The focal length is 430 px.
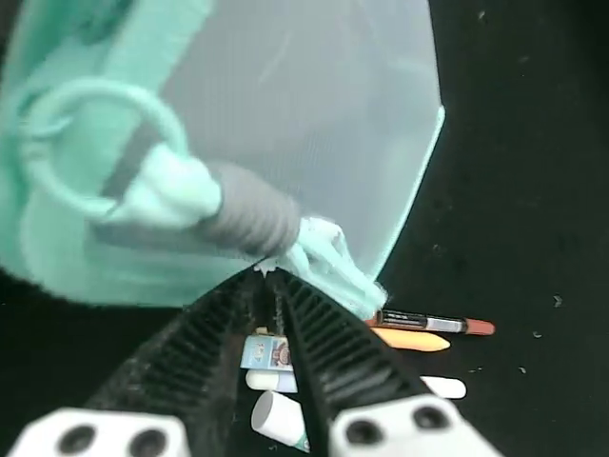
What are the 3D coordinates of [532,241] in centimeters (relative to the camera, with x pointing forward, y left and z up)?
(32.6, -17.5, -1.4)

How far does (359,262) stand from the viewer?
0.848ft

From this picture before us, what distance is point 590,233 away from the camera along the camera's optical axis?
0.356m

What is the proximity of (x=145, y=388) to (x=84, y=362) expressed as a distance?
12.7cm

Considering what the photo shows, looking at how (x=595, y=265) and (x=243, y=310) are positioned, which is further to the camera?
(x=595, y=265)

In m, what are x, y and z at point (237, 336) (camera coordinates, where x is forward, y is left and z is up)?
(0.109, 0.016, -0.029)

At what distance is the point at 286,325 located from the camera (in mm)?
119

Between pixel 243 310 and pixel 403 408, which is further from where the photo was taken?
pixel 243 310

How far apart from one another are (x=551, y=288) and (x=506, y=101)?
146 mm

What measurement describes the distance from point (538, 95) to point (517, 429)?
252 mm

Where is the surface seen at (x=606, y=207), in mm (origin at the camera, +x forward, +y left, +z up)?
(369, -262, 13)

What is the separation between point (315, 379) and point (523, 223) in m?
0.285

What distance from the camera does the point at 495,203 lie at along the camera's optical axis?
12.32 inches

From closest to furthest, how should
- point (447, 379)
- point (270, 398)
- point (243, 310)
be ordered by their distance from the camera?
point (243, 310) < point (270, 398) < point (447, 379)

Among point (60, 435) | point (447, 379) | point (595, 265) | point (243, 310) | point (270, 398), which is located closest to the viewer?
point (60, 435)

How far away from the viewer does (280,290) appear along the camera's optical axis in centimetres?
12.7

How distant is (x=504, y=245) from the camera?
0.313 meters

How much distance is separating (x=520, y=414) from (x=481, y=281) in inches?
3.83

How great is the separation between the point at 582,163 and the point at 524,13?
13.2cm

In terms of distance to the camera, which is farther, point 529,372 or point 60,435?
point 529,372

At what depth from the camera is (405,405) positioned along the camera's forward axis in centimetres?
8.1

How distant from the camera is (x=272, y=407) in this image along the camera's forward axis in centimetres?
21.4

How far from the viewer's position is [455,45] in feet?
1.025
